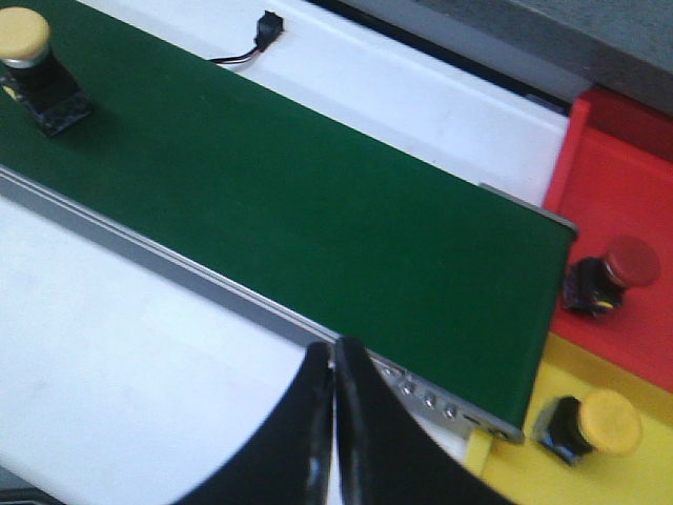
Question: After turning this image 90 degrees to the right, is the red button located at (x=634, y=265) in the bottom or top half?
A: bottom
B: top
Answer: A

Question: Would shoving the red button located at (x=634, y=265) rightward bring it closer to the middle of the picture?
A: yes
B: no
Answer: B

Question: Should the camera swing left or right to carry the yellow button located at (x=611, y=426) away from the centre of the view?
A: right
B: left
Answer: B

